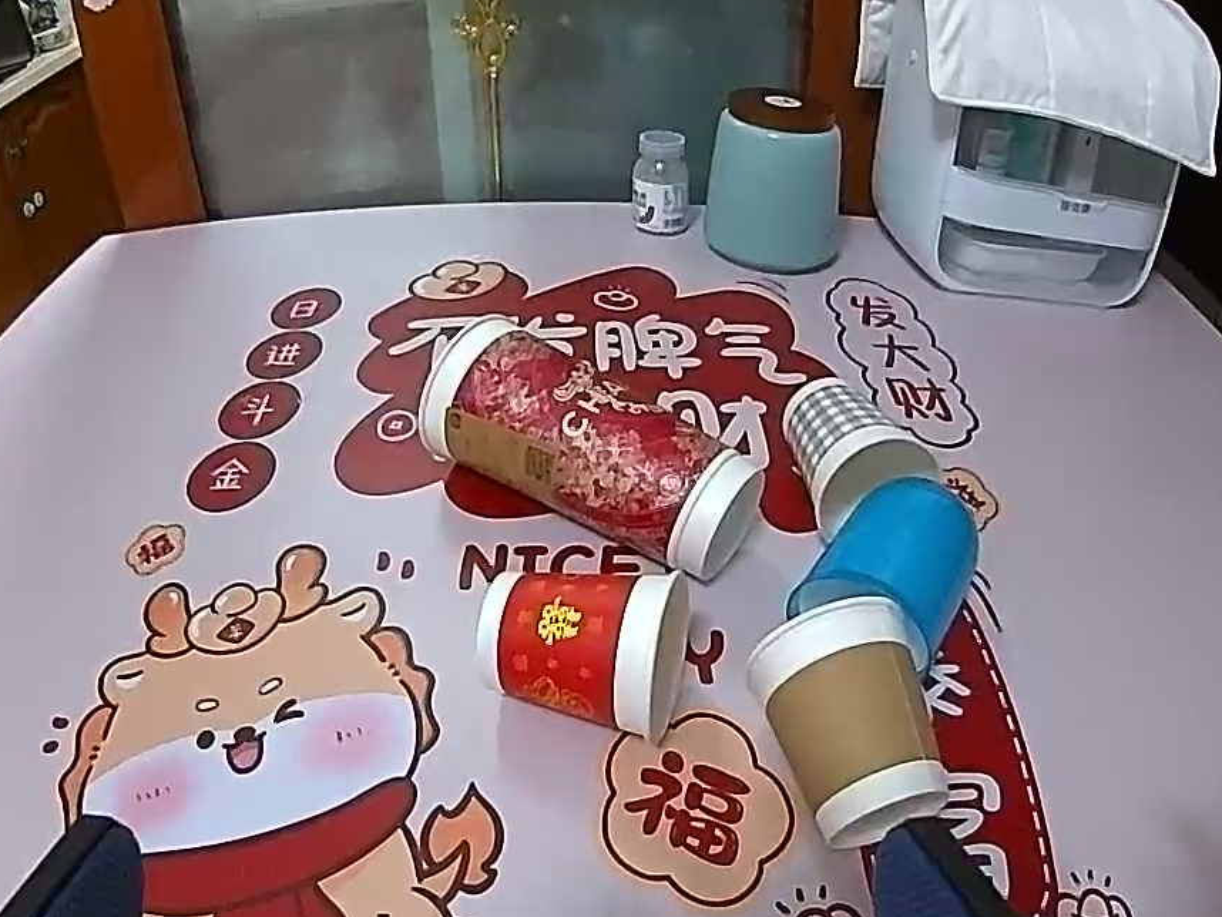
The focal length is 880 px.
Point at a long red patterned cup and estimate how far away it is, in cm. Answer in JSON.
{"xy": [524, 412], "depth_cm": 43.4}
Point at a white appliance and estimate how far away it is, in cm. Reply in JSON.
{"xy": [1047, 91], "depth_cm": 47.9}
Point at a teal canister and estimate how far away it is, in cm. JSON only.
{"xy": [771, 207], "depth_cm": 62.7}
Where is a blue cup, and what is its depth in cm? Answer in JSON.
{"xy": [913, 541], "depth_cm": 37.0}
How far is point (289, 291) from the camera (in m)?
0.68
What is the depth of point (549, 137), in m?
0.78
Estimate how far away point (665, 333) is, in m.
0.61
